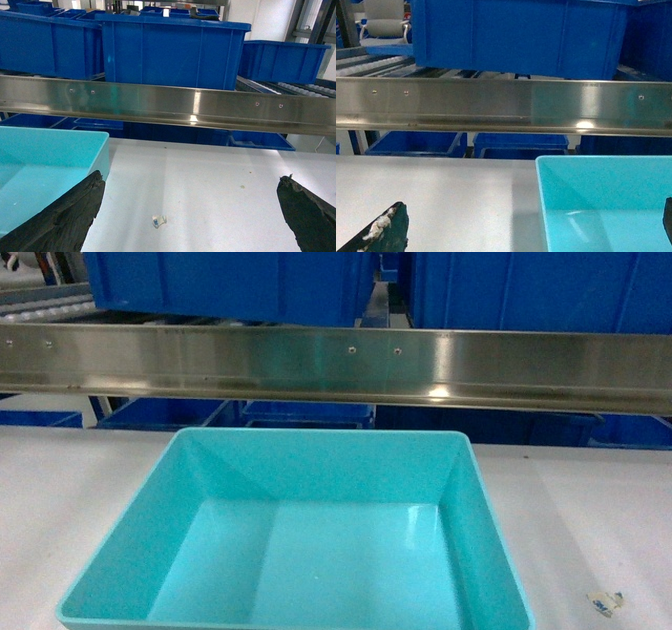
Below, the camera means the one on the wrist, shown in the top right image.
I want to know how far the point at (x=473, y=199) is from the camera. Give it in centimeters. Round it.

about 54 cm

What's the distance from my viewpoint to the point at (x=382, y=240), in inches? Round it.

about 3 in

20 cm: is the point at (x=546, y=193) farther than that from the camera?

yes

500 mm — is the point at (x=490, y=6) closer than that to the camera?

no

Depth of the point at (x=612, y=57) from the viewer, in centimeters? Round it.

about 67 cm

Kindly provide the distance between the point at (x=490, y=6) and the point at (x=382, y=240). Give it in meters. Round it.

about 0.63 m

